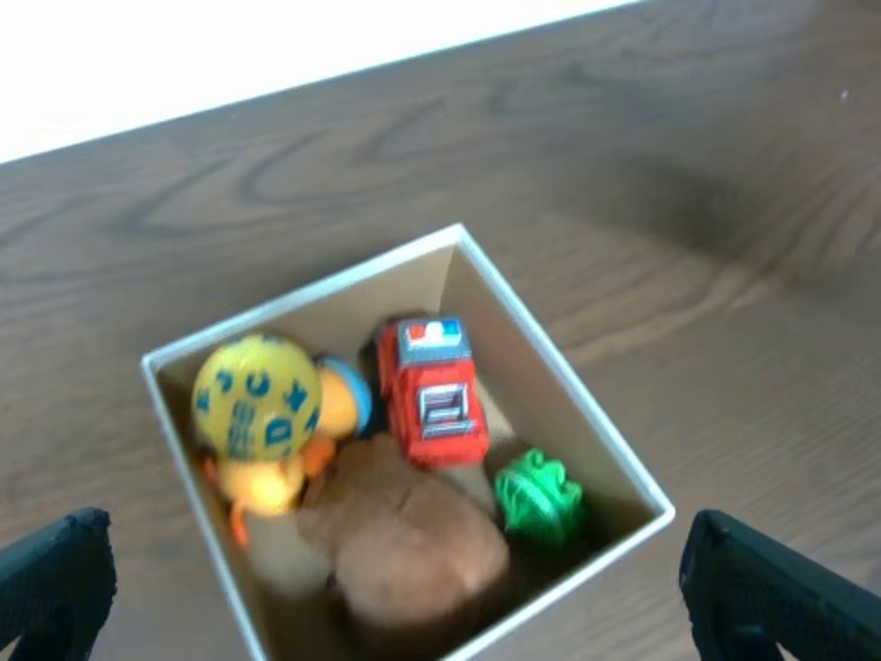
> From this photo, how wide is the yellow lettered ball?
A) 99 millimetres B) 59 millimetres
B
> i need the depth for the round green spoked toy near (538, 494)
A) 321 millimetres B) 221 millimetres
A
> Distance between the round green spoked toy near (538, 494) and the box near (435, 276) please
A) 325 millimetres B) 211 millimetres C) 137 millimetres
C
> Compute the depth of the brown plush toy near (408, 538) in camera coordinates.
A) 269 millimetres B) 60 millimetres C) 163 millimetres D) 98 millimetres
A
